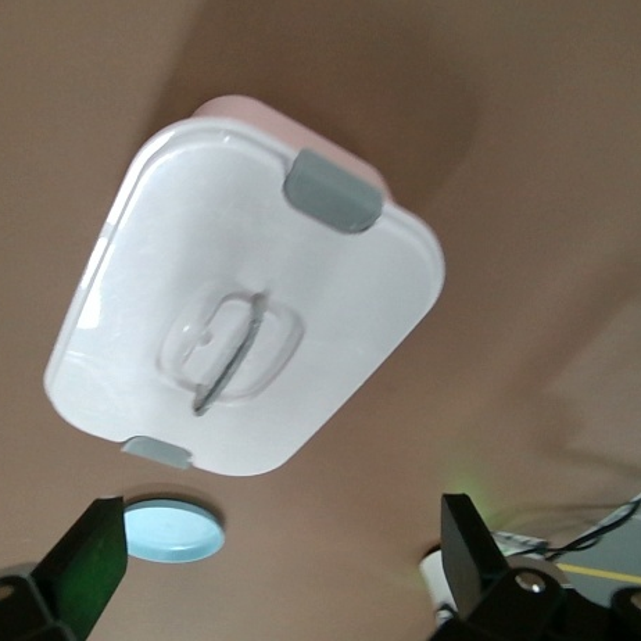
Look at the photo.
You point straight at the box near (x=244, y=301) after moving 0.041 meters left and 0.039 meters up.
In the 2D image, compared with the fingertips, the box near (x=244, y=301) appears higher.
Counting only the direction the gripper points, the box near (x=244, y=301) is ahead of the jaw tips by 0.240 meters.
